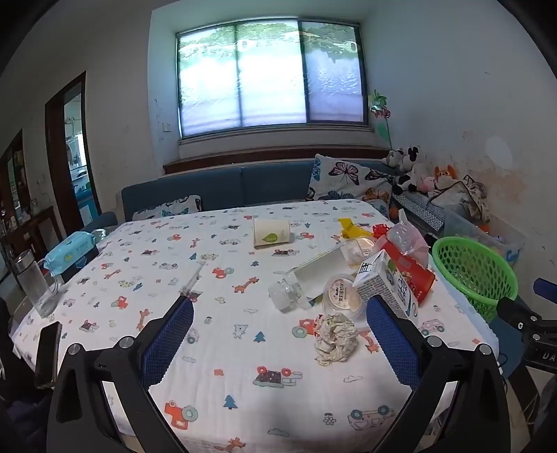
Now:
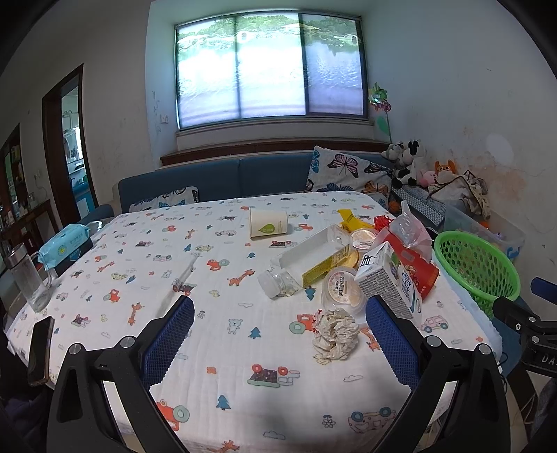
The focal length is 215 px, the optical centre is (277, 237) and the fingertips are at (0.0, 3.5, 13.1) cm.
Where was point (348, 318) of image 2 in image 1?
[347, 322]
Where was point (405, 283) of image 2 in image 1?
[401, 288]
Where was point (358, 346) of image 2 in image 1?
[356, 348]
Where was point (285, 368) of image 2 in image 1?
[288, 370]
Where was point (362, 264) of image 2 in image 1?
[360, 271]
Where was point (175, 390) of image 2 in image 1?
[184, 391]
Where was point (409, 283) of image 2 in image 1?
[405, 288]
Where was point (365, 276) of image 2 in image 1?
[363, 283]
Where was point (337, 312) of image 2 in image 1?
[336, 317]
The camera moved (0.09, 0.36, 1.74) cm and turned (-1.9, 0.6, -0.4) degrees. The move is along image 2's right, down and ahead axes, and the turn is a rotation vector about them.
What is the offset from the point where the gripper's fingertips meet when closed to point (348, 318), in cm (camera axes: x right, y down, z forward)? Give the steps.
Match in image 1: (347, 322)
Lens distortion: small
Without the rotation = (347, 322) rotated by (1.9, -0.6, 0.4) degrees = (343, 314)
Parallax in x = 343 - 348 = -5 px, too small to triangulate
Depth ~ 21.8 cm
Right of the camera ~ 7.9 cm
Down from the camera ~ 9.0 cm
Offset = (right, down, depth) - fingertips = (7.9, 9.0, 21.8) - (0.0, 3.5, 13.1) = (7.9, 5.5, 8.7) cm
Between the fingers? no
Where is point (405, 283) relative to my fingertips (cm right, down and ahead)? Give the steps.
Match in image 1: (401, 288)
Lens distortion: too large to triangulate
Depth ~ 22.8 cm
Right of the camera ~ 15.9 cm
Down from the camera ~ 5.7 cm
Offset = (right, down, depth) - fingertips = (15.9, 5.7, 22.8) - (0.0, 3.5, 13.1) = (15.9, 2.2, 9.7) cm
Between the fingers? no
